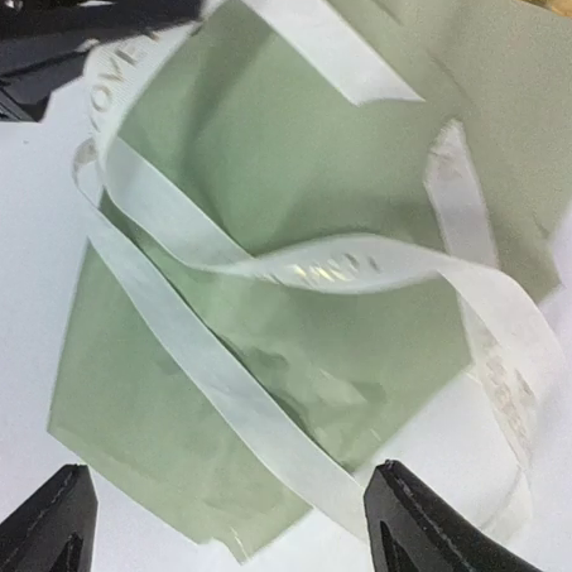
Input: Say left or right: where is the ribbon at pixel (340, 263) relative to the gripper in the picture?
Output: right
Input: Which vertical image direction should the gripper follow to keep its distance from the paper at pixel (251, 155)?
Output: down
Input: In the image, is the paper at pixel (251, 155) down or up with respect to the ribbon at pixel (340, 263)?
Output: up
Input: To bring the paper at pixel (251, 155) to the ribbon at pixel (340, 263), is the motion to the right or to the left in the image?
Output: right
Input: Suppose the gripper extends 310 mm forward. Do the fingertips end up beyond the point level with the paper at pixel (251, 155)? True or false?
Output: true
